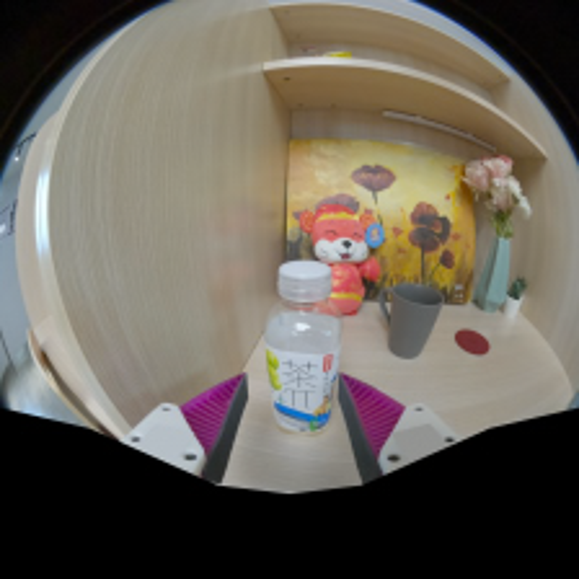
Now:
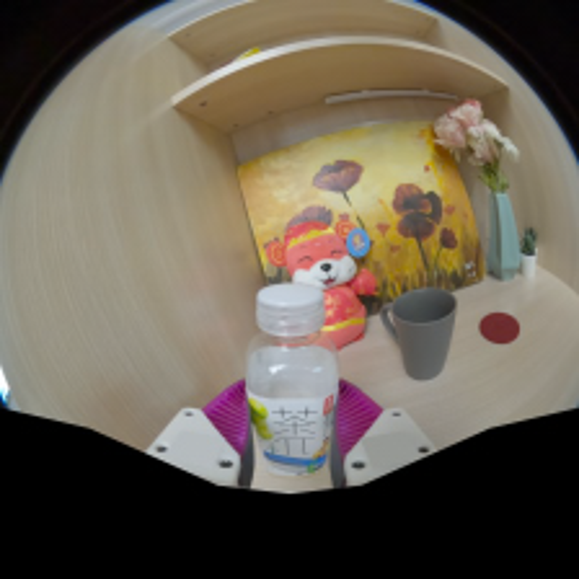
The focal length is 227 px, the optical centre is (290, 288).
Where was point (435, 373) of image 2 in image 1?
[412, 355]
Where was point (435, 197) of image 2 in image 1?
[447, 222]
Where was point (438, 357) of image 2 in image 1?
[419, 339]
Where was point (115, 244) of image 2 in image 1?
[208, 159]
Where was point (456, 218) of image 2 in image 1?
[459, 245]
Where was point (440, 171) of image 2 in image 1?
[458, 203]
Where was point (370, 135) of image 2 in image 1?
[410, 154]
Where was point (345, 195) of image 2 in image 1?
[374, 194]
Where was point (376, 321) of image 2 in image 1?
[370, 305]
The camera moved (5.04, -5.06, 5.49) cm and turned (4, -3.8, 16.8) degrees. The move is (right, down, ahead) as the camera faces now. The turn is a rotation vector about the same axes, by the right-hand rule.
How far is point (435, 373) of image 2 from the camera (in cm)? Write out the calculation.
Same point in image 1: (412, 355)
Lens distortion: too large to triangulate
Estimated depth ~ 24.0 cm
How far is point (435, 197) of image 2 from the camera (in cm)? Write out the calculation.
Same point in image 1: (447, 222)
Lens distortion: too large to triangulate
Estimated depth ~ 37.6 cm
